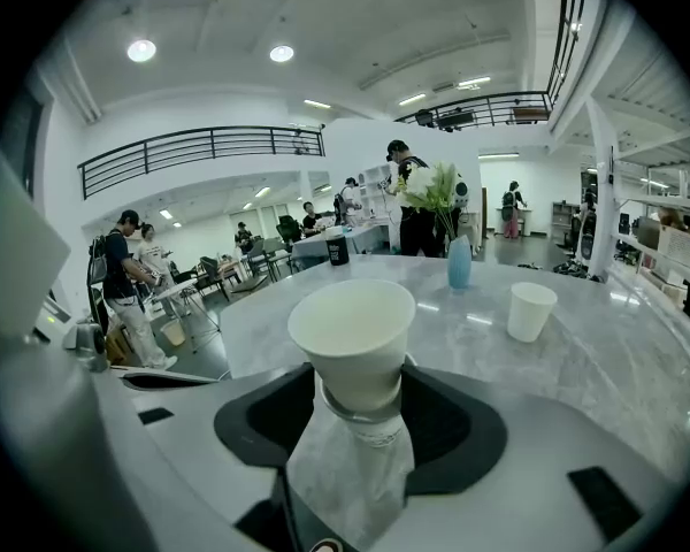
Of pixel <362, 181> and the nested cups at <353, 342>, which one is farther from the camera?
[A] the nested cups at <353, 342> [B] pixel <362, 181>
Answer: [B] pixel <362, 181>
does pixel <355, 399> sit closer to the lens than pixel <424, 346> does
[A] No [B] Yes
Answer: [B] Yes
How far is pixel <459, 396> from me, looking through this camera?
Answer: 0.2 feet
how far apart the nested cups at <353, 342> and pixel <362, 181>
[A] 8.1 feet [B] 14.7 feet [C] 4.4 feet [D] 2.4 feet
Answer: [B] 14.7 feet
